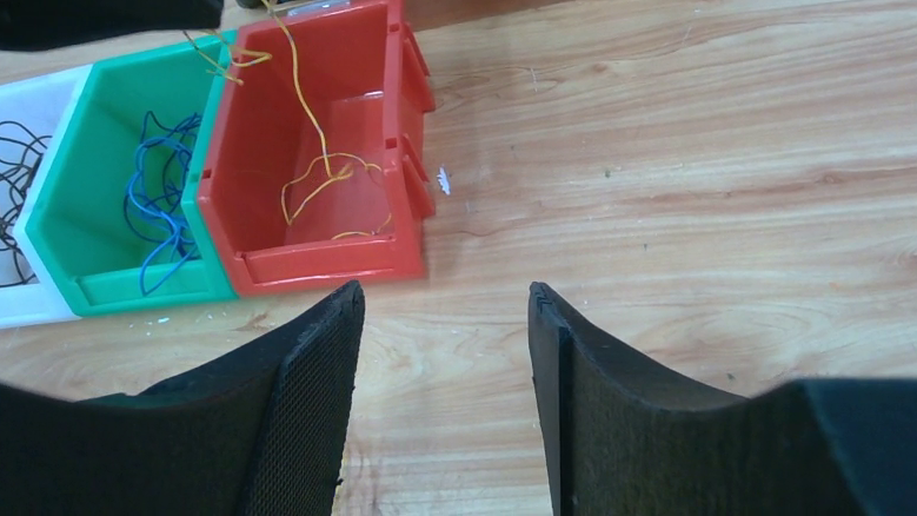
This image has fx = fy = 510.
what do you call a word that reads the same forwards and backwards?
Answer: a word like that is called a palindrome.
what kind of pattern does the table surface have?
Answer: light brown wood grain
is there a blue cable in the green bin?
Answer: yes, there's a tangled blue cable in the green bin.
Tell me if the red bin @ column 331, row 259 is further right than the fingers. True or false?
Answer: False
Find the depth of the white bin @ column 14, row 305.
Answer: 33.8 centimeters
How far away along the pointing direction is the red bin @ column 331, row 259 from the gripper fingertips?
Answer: 9.6 centimeters
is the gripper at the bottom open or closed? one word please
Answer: open
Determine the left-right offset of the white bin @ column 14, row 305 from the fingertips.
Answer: Left 30.0 centimeters
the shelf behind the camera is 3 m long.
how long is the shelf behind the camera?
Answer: the shelf behind the camera is 3 m long.
